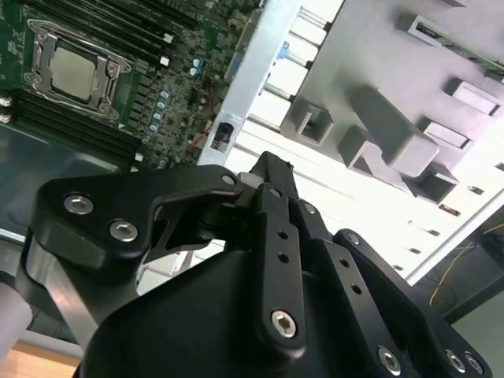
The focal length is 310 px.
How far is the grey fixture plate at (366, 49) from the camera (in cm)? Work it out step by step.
Physical size ≈ 19.7 cm
Opposite edges: (305, 80), (494, 80)
Apparent size = 494 - 305 = 189 px
Distance from the camera = focal length × physical size / apparent size = 310 × 19.7 / 189 = 32.3 cm
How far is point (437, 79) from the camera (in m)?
0.323
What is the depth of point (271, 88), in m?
0.343
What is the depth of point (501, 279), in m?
1.574
